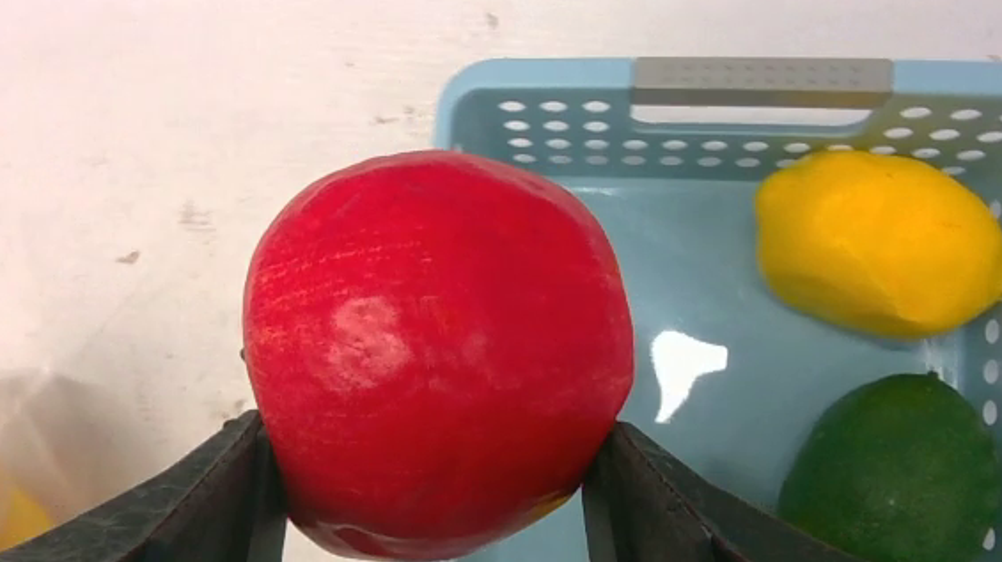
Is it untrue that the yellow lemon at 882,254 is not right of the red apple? yes
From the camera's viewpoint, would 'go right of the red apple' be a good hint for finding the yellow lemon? yes
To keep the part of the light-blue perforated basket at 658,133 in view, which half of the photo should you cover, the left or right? left
